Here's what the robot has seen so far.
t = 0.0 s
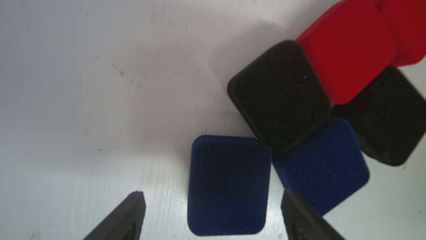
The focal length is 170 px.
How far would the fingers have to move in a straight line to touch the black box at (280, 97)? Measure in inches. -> The straight-line distance between the gripper tips and the black box at (280, 97) is 3.0 inches.
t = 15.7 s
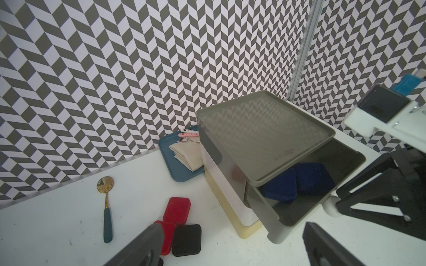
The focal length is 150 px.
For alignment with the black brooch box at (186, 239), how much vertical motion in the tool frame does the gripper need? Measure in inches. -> On the wrist cam picture, the black brooch box at (186, 239) is away from where the fingers aim, vertically, by 9.6 inches down.
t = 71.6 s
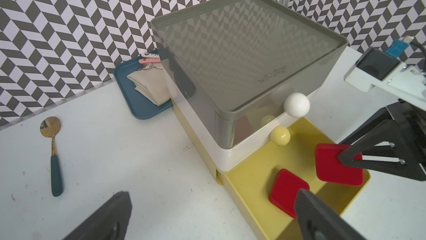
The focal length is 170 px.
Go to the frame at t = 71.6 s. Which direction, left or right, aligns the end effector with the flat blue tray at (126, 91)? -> Relative to my fingers, the flat blue tray at (126, 91) is on my left.
